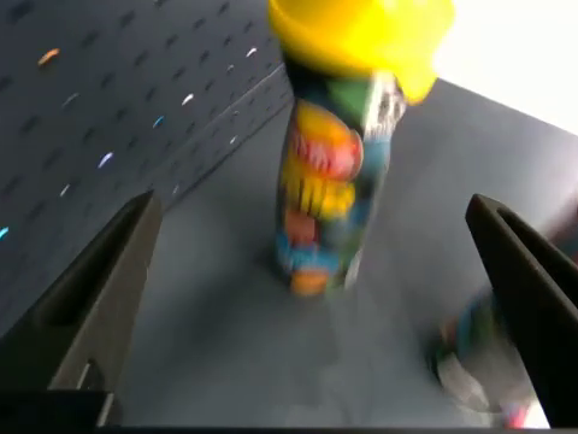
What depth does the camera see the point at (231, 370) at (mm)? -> Approximately 271 millimeters.
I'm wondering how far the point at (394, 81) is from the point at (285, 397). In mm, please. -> roughly 209 millimeters
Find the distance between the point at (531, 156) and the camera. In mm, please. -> Close to 393 millimeters.
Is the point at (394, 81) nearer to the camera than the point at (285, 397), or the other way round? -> That would be the point at (394, 81).
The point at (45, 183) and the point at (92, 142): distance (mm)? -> Roughly 39 millimeters in a straight line.
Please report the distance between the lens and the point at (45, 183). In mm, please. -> About 247 millimeters.
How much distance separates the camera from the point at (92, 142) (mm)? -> The camera is 261 millimeters from the point at (92, 142).
